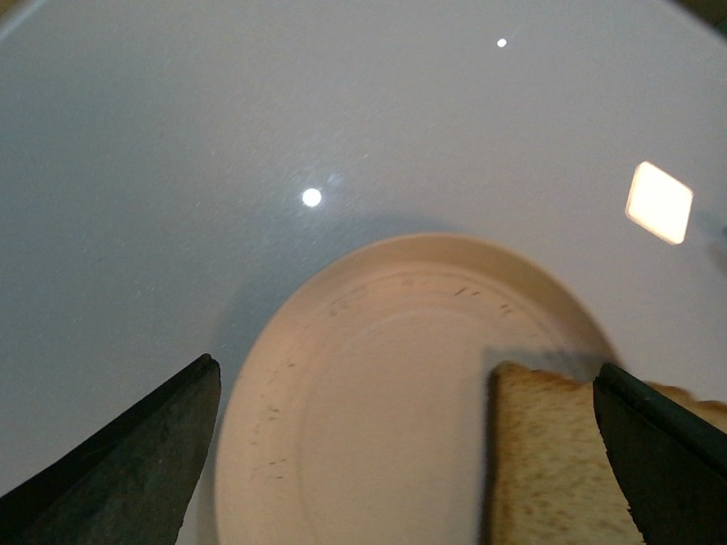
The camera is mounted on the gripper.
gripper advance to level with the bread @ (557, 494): 6 cm
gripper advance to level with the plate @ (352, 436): 8 cm
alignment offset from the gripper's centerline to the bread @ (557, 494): Right by 8 cm and down by 13 cm
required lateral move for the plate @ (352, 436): Left
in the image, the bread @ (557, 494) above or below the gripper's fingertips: Below
